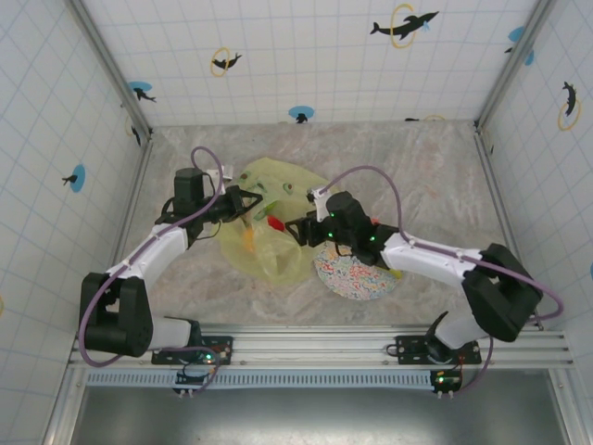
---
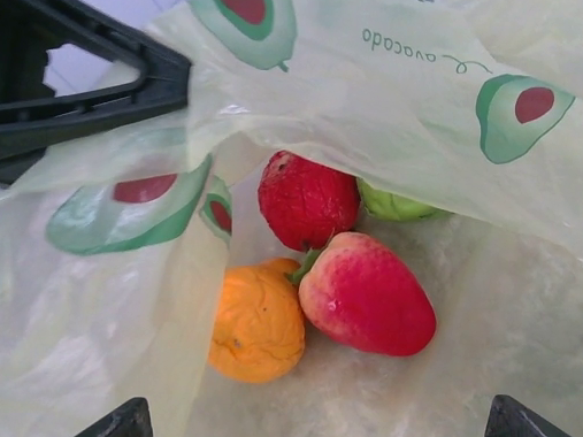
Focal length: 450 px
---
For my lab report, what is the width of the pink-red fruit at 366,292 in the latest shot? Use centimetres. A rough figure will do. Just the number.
7
